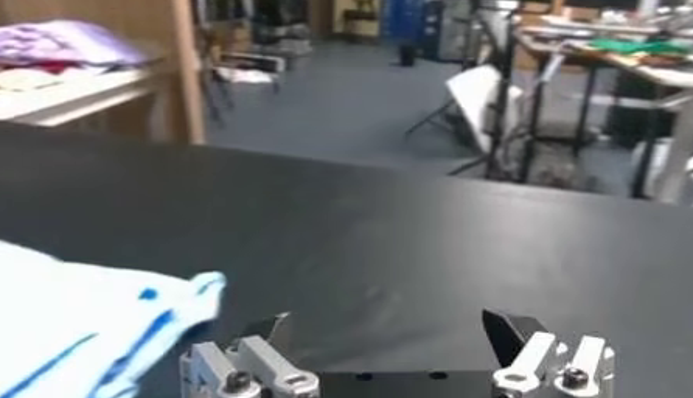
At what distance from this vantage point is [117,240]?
44.7cm

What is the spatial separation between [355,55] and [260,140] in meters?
3.250

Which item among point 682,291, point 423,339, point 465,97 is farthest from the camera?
point 465,97

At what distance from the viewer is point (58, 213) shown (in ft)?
1.593

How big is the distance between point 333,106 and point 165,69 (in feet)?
9.418

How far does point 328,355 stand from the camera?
0.324m

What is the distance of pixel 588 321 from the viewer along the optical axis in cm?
36.0

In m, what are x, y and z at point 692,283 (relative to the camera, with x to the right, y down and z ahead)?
(0.283, 0.069, 0.404)

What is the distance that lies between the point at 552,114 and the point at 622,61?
7.973ft

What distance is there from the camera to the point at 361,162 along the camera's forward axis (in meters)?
2.935

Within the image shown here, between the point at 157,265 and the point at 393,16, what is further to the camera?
the point at 393,16

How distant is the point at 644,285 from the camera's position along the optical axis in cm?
40.3

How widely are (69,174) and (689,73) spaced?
1.456m

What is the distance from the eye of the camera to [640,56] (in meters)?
1.505

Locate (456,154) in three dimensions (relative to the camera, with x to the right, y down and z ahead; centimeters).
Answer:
(66.8, -26.7, 309.1)

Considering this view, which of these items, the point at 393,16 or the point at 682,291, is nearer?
the point at 682,291

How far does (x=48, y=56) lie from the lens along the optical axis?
0.942 metres

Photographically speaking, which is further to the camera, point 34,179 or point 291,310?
point 34,179

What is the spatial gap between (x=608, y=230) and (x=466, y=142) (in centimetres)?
291.6

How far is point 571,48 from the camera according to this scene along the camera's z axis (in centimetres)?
187.7

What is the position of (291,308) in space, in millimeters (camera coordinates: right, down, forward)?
(-39, 78, 366)

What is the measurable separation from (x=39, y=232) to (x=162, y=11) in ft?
3.848

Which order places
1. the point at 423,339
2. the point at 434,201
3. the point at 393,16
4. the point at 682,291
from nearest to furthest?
the point at 423,339, the point at 682,291, the point at 434,201, the point at 393,16
